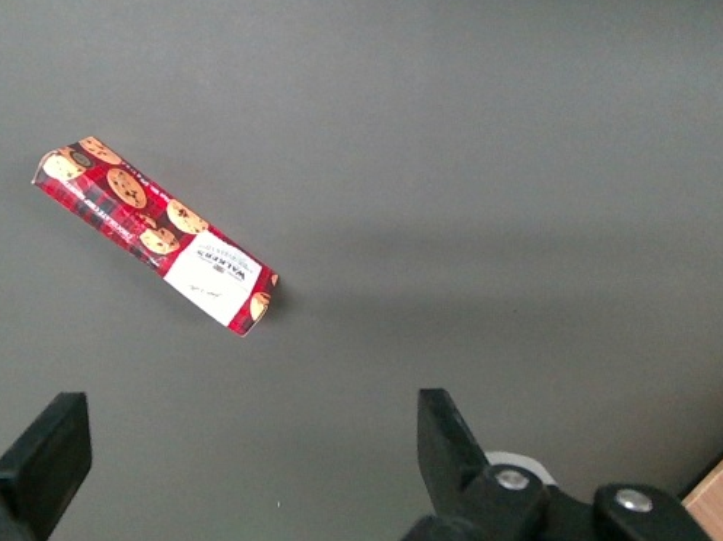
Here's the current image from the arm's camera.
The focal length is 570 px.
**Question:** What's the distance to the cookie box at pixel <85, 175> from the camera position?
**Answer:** 48.6 centimeters

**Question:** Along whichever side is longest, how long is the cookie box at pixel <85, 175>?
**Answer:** 24.0 centimeters

